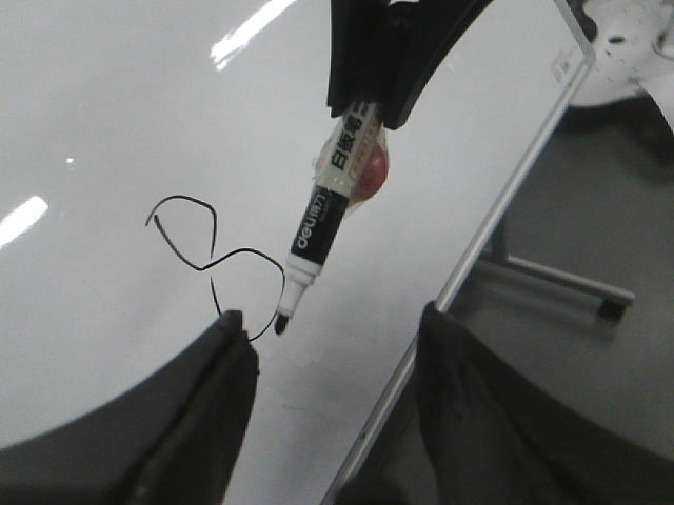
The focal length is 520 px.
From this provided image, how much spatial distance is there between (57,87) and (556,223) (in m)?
1.293

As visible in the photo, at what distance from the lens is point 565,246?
1.329m

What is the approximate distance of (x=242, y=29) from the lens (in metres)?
0.424

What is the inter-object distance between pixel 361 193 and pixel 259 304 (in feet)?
0.742

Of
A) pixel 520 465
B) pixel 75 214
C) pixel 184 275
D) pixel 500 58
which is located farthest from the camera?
pixel 500 58

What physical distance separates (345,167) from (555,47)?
1.928ft

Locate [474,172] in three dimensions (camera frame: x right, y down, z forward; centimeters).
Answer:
(14.6, -6.1, 55.4)

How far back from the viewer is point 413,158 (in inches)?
19.70

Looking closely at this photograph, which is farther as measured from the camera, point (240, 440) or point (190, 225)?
point (190, 225)

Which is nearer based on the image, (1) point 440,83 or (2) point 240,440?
(2) point 240,440

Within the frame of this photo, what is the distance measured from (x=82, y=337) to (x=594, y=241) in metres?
1.275

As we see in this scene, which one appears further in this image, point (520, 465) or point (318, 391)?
point (318, 391)

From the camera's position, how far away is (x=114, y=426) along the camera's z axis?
0.070m

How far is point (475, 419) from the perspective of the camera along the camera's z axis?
0.086 m

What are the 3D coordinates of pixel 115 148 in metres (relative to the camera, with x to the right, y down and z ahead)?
(-0.155, -0.056, 0.361)

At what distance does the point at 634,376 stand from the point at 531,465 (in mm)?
1212

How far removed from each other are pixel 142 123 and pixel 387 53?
0.247 m

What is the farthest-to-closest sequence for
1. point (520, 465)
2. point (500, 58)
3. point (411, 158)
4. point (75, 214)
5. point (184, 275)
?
point (500, 58) → point (411, 158) → point (184, 275) → point (75, 214) → point (520, 465)

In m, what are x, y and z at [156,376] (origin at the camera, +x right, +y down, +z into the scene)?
(-0.030, 0.024, 0.086)

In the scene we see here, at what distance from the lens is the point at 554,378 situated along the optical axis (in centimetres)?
112.5

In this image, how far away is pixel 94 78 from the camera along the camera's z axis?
0.358 m

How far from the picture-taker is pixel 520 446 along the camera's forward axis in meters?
0.071

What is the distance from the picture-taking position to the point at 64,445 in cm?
6.5
